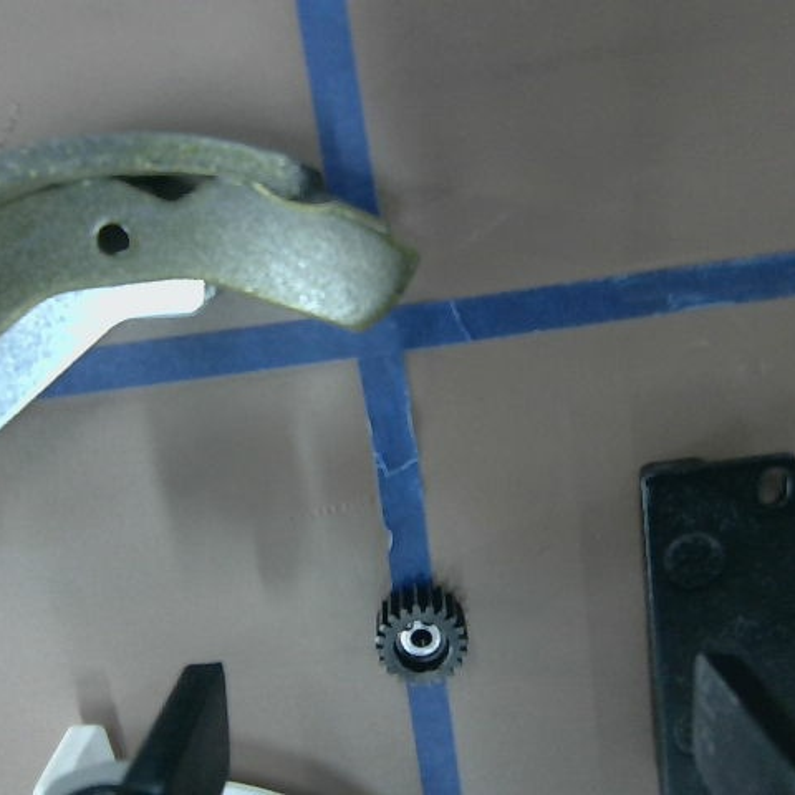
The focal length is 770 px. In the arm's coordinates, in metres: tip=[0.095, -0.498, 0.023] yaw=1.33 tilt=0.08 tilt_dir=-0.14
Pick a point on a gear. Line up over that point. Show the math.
Gear: pixel (421, 633)
Spot straight below the gripper: (448, 628)
Error right in the image ≈ -0.007 m
Error up in the image ≈ -0.002 m
Image right, in the arm's axes = (cos(yaw), sin(yaw)) = (cos(1.33), sin(1.33)) = (0.238, 0.971)
Image up, in the arm's axes = (-sin(yaw), cos(yaw)) = (-0.971, 0.238)
Move = error right · image right + error up · image up = -0.007 · (0.238, 0.971) + (-0.002) · (-0.971, 0.238) = (0.000, -0.007) m
Goal = tip + move = (0.095, -0.498) + (0.000, -0.007) = (0.095, -0.505) m
Distance to move = √(0.000² + (-0.007)²) = 0.007 m
Already lined up (within 0.02 m)? 0.007 < 0.02, so yes
